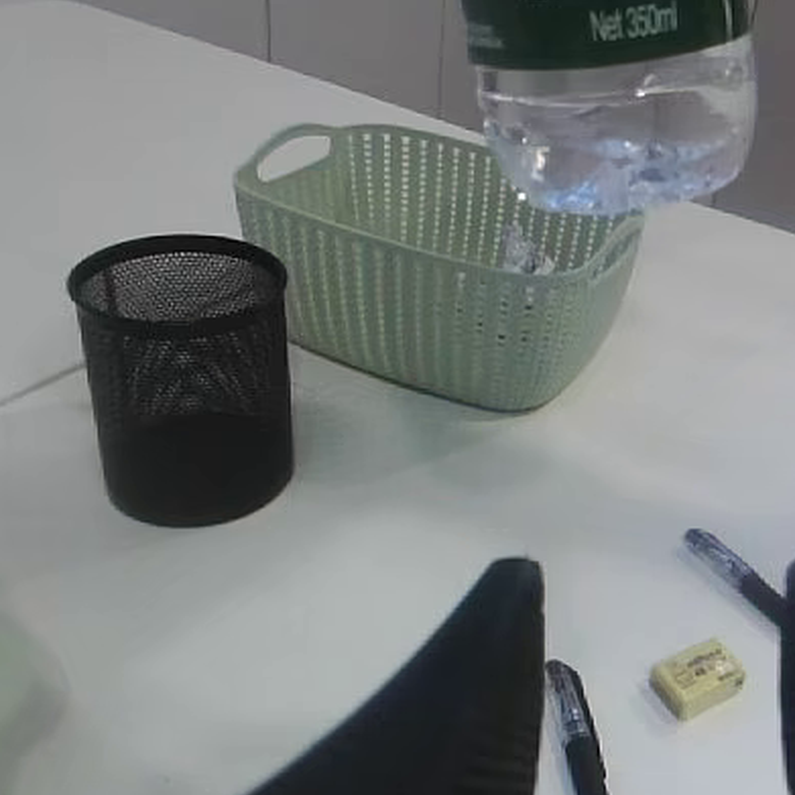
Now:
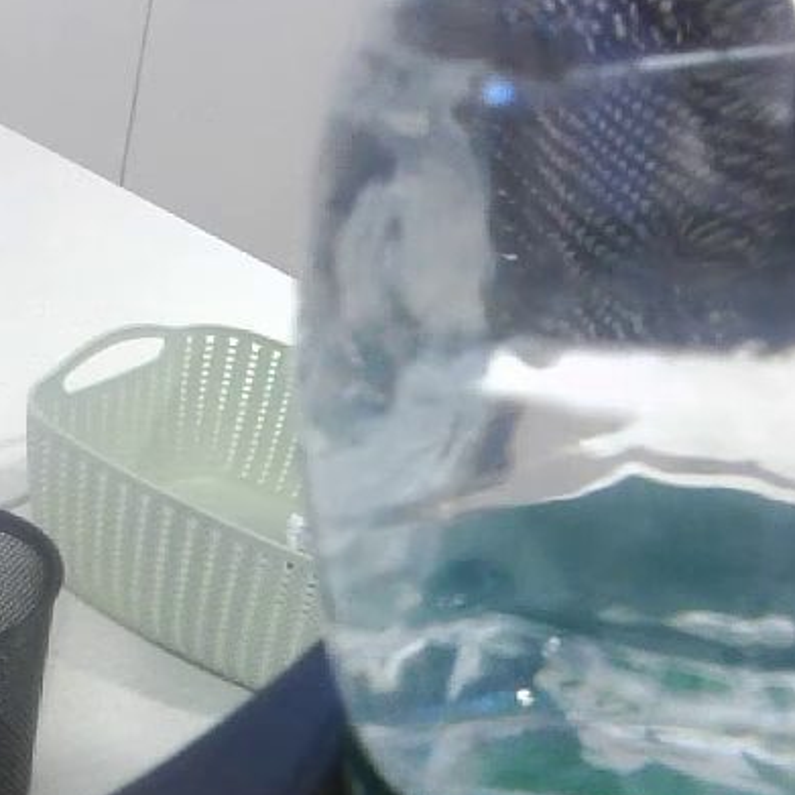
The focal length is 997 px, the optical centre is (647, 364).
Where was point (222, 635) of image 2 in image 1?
[420, 349]
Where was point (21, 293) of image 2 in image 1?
[208, 148]
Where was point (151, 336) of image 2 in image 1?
[319, 135]
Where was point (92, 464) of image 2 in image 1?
[292, 219]
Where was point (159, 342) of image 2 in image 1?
[326, 141]
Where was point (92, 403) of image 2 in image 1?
[283, 191]
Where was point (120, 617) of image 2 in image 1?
[338, 354]
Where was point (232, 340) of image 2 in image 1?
[385, 136]
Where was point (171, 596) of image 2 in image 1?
[374, 324]
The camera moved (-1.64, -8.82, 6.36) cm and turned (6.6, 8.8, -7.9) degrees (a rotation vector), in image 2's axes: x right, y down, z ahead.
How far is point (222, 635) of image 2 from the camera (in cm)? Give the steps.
Same point in image 1: (420, 349)
Lens distortion: small
With the camera's turn undone = (420, 349) rotated by (-6.6, -8.8, 7.9) degrees = (247, 422)
Parallax in y = 422 - 635 = -213 px
Pixels from centre = 422 - 364 = 58 px
Depth = (focal length * move down - pixels from centre * move ahead) / parallax = (997 * (-8.82) - 58 * 6.36) / (-213) = (-8793.54 - 368.88) / (-213) = -9162.42 / (-213) = 43.0 cm
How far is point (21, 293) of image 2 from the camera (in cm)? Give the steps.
Same point in image 1: (208, 148)
Lens distortion: small
With the camera's turn undone = (208, 148) rotated by (-6.6, -8.8, 7.9) degrees = (53, 181)
Parallax in y = 181 - 293 = -112 px
Pixels from centre = 181 - 364 = -183 px
Depth = (focal length * move down - pixels from centre * move ahead) / parallax = (997 * (-8.82) - (-183) * 6.36) / (-112) = (-8793.54 - (-1163.88)) / (-112) = -7629.66 / (-112) = 68.1 cm
